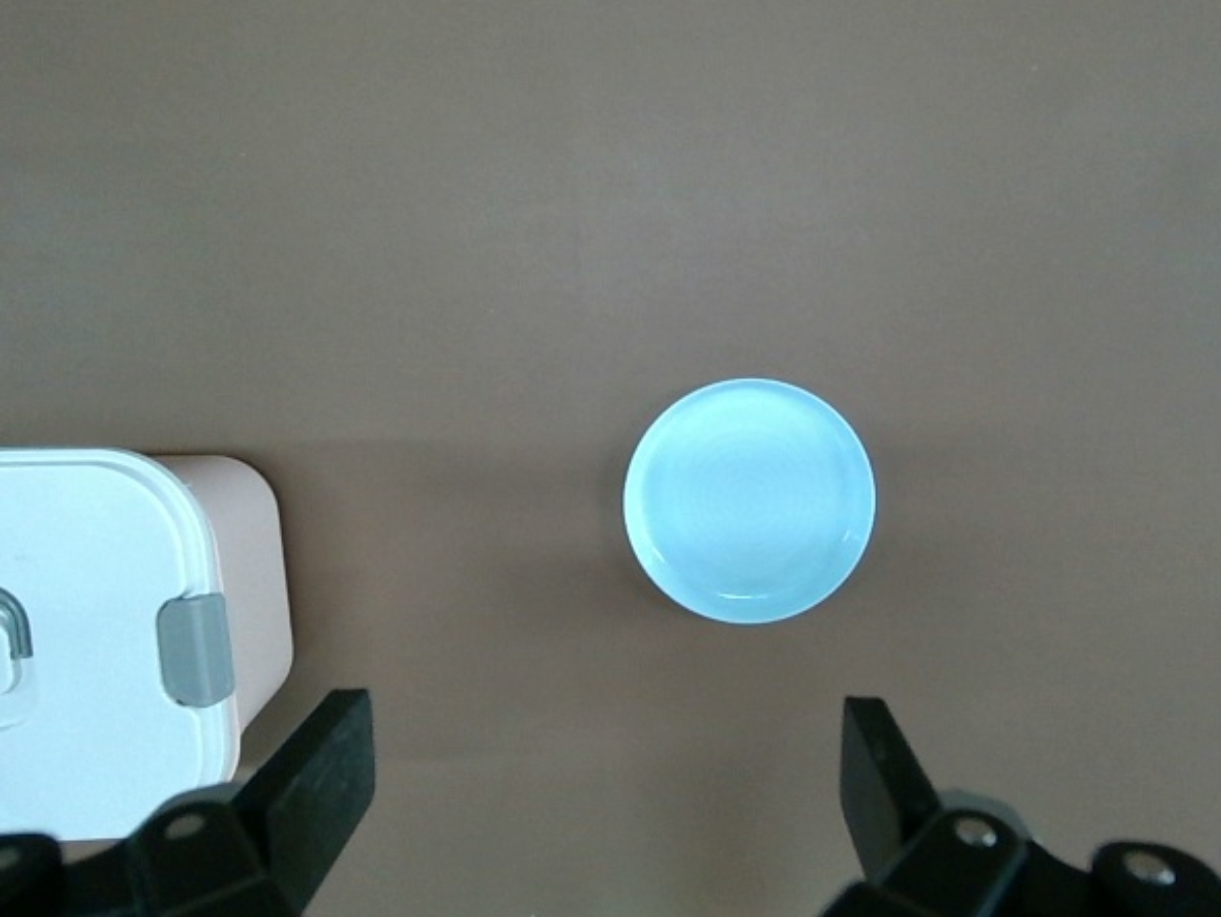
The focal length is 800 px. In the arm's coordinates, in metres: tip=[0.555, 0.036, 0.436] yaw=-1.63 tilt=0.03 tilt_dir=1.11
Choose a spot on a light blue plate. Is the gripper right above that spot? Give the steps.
Light blue plate: at (748, 497)
Where the gripper would land: (663, 442)
Error right in the picture ≈ 0.063 m
Error up in the picture ≈ -0.043 m
Picture right, in the arm's axes = (cos(yaw), sin(yaw)) = (cos(-1.63), sin(-1.63)) = (-0.059, -0.998)
Picture up, in the arm's axes = (-sin(yaw), cos(yaw)) = (0.998, -0.059)
Move = error right × picture right + error up × picture up = 0.063 × (-0.059, -0.998) + (-0.043) × (0.998, -0.059) = (-0.047, -0.060) m
Target = tip + move = (0.555, 0.036) + (-0.047, -0.060) = (0.508, -0.024) m
Distance to move = √((-0.047)² + (-0.060)²) = 0.076 m
Lined up (within 0.02 m)? 0.076 ≥ 0.02, so no
